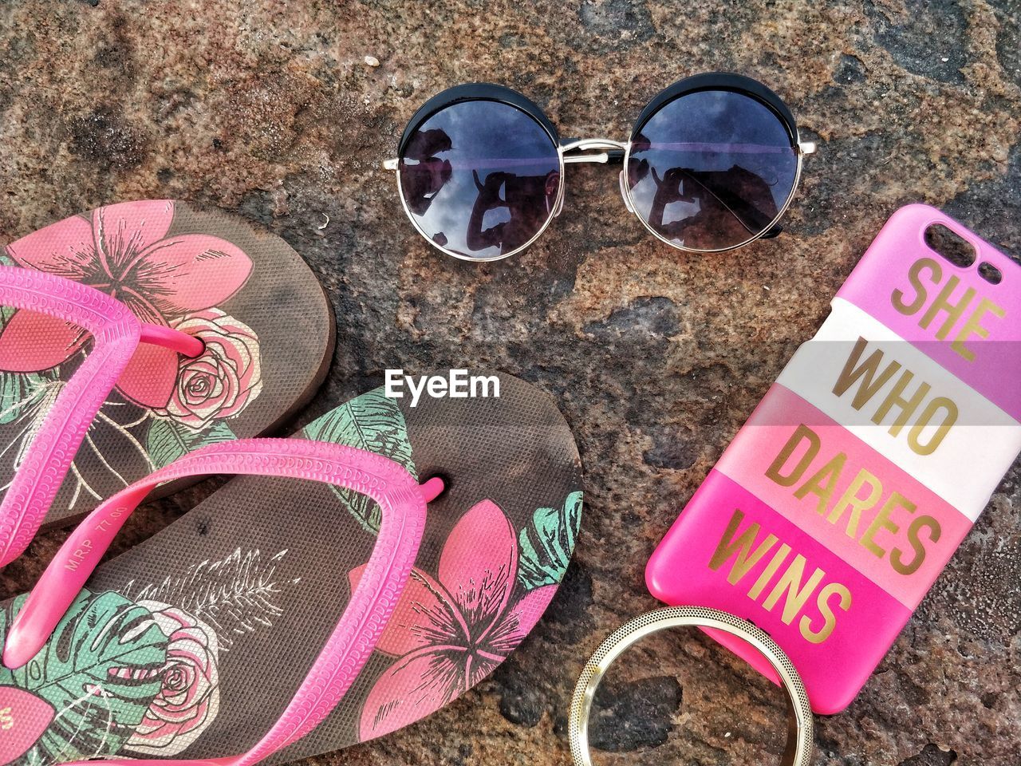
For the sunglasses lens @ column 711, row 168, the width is 0.056 m.
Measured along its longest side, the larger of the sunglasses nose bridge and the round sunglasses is the round sunglasses.
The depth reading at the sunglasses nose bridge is 0.307 m.
